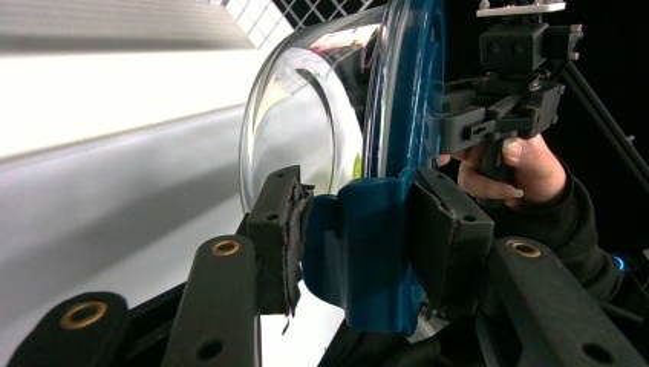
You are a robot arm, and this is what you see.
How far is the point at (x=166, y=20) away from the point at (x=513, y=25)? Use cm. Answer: 34.2 centimetres
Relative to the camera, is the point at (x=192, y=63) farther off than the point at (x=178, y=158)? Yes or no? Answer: yes
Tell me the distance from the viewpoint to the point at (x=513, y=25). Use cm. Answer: 25.1 centimetres
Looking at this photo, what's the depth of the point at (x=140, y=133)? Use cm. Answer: 28.6 centimetres
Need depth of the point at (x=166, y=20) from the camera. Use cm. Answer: 36.3 centimetres
